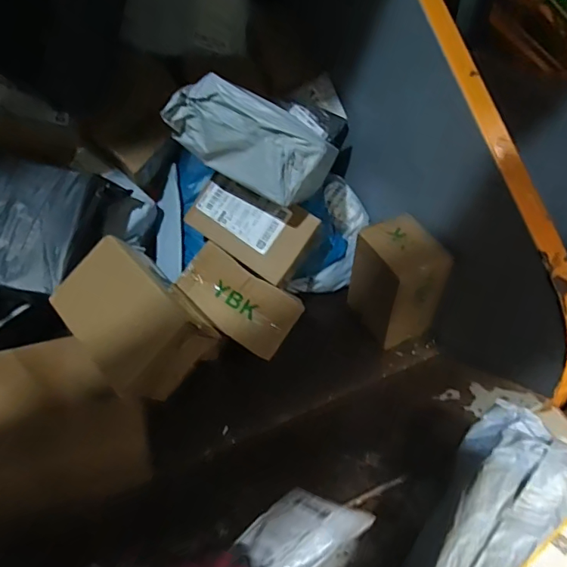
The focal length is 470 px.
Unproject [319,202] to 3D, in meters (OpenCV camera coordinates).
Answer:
(0.062, -0.138, 0.808)

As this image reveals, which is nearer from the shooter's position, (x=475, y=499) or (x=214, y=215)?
(x=475, y=499)

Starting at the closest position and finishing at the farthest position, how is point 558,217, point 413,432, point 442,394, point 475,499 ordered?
point 475,499
point 413,432
point 442,394
point 558,217

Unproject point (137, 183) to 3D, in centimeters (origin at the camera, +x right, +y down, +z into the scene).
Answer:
(-24.3, -16.7, 78.8)

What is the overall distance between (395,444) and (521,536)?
7.42 inches

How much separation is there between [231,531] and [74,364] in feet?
0.91

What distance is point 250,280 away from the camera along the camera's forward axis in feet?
2.20

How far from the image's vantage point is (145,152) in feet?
2.38

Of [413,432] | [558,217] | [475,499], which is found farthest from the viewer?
[558,217]

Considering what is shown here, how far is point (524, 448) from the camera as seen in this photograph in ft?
1.45

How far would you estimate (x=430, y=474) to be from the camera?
0.53 metres

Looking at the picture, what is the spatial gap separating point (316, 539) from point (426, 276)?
0.40m

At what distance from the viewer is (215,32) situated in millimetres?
819

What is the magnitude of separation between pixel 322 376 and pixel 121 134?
0.51 metres

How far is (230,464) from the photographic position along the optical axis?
62.3 cm

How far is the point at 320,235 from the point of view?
769 mm

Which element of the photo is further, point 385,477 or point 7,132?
point 7,132

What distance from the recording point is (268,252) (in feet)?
2.21

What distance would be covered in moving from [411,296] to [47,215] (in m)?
0.52

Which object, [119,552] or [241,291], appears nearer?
[119,552]

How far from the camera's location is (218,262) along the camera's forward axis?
0.67m

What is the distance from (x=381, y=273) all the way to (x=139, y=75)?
498mm

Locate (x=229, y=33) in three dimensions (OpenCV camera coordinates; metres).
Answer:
(-0.096, -0.445, 0.840)
